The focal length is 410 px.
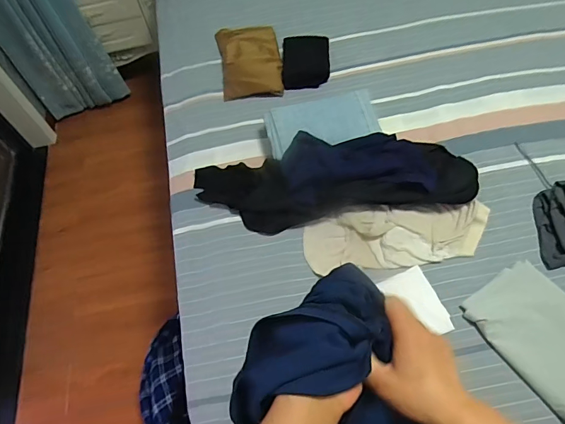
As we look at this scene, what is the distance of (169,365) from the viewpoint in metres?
1.176

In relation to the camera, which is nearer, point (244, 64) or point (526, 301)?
point (526, 301)

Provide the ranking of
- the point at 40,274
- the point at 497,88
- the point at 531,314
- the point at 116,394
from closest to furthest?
1. the point at 531,314
2. the point at 497,88
3. the point at 116,394
4. the point at 40,274

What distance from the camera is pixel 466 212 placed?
903 millimetres

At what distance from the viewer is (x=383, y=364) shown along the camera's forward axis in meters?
0.359

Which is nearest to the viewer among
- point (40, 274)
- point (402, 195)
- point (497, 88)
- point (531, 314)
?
point (531, 314)

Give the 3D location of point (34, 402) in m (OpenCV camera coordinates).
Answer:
(-0.781, 0.600, 1.285)

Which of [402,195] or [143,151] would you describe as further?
[143,151]

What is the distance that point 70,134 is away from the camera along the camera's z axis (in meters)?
1.964

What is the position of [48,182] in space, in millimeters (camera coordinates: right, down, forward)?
(-1049, -134, 1833)

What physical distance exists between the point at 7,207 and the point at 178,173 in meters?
1.026

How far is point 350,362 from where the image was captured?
33.9 centimetres

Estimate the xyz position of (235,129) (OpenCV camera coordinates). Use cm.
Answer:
(-12.4, -21.7, 107.4)

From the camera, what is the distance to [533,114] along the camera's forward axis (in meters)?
1.094

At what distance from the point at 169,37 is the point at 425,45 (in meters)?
0.848

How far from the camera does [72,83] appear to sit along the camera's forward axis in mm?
1877

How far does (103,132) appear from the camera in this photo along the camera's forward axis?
1.976 meters

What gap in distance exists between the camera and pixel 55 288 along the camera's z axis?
151.2cm

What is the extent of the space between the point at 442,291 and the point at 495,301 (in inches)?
3.81

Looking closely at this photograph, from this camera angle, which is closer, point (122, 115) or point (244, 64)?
point (244, 64)

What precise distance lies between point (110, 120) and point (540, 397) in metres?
1.973

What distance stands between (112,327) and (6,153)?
37.80 inches

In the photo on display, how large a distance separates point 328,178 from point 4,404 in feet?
4.148
